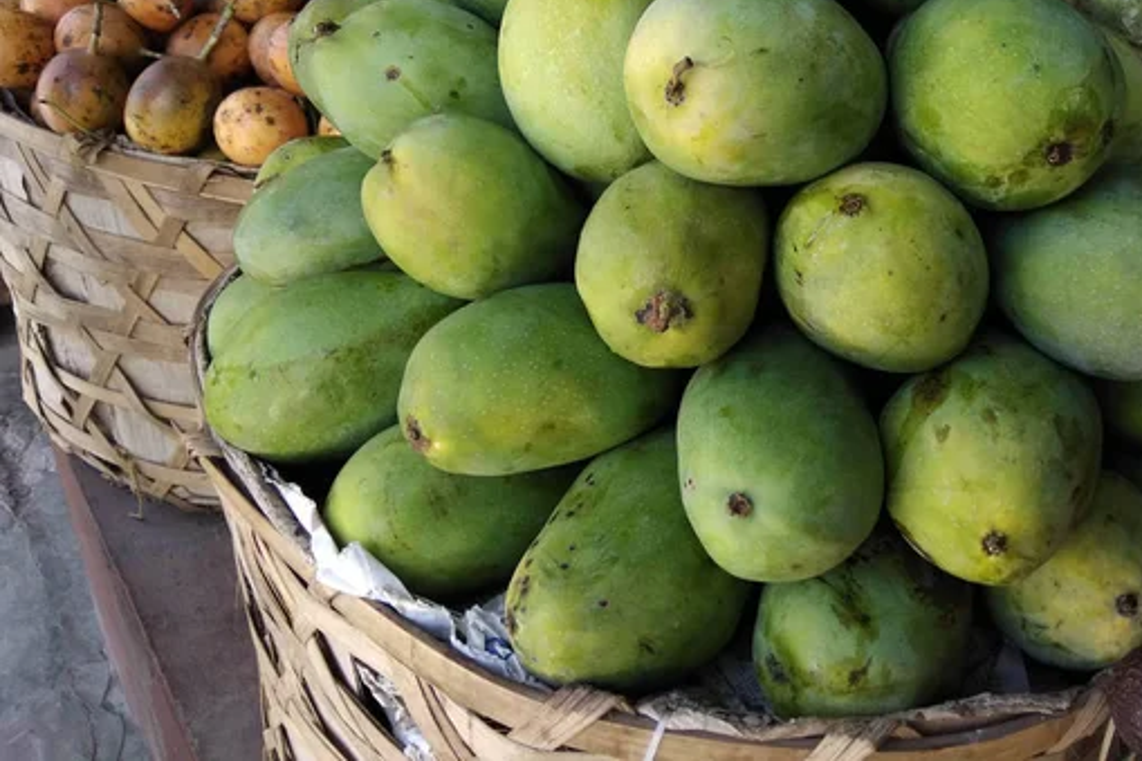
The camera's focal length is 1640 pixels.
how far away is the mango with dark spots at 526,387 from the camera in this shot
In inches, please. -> About 26.0 inches.
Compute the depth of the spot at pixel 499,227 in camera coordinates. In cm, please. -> About 68.6 centimetres.
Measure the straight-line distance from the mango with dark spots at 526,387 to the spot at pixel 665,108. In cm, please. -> About 13.0 centimetres.
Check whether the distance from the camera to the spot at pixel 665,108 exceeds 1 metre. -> No.
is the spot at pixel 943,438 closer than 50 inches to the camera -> Yes.
